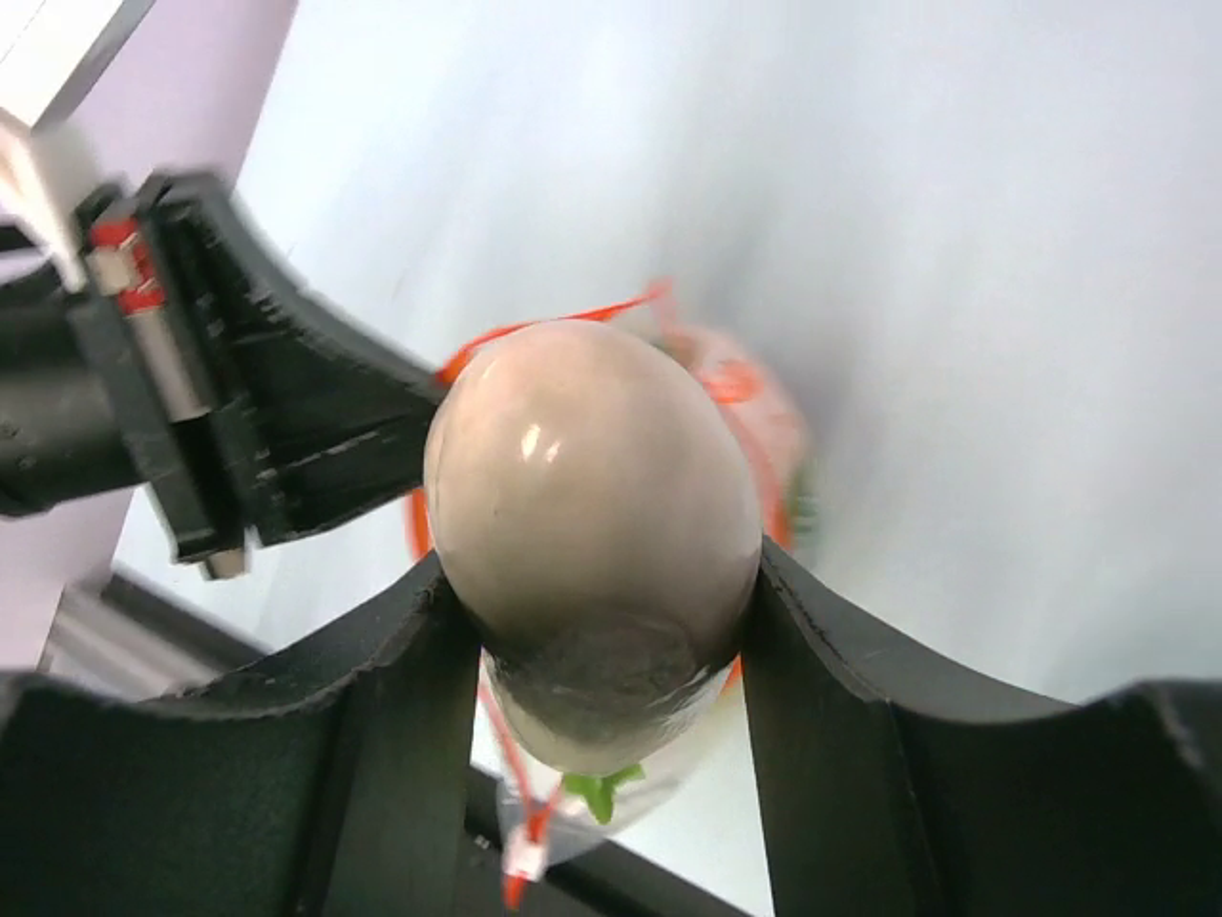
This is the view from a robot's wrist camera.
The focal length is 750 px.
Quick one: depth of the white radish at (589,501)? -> About 10.2 cm.
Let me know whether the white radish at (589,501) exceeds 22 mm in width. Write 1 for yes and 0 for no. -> 1
